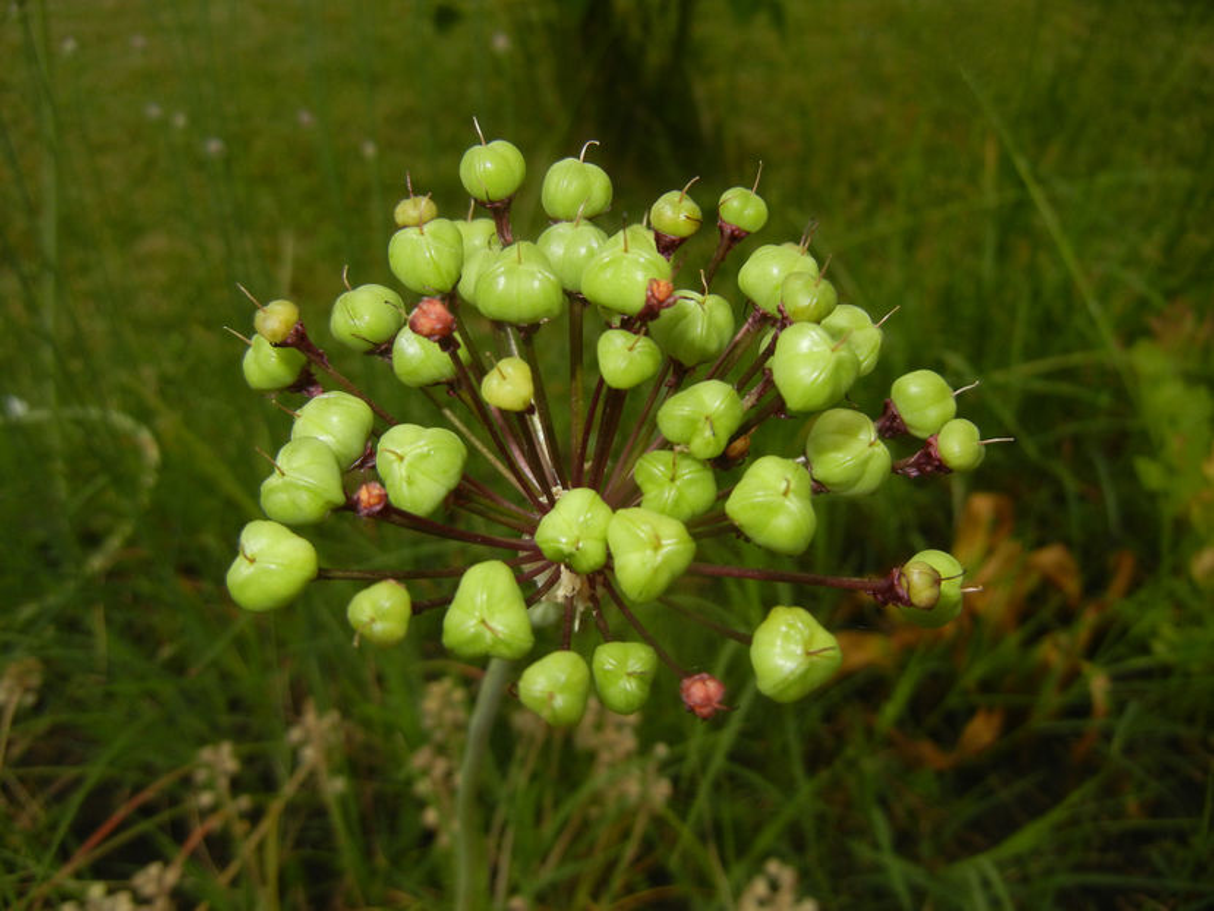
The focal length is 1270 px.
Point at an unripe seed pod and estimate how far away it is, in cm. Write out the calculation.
Position in the image: (488, 614)
Opposite edges: (486, 560), (491, 656)
Size in the image = sqrt((491 - 486)^2 + (656 - 560)^2) = 96 px
Real size ≈ 1.0 cm
Distance = focal length * real size / size in the image = 1270 * 1.0 / 96 = 13.2 cm
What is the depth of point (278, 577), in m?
0.142
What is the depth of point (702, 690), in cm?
13.8
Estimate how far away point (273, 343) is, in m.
0.154
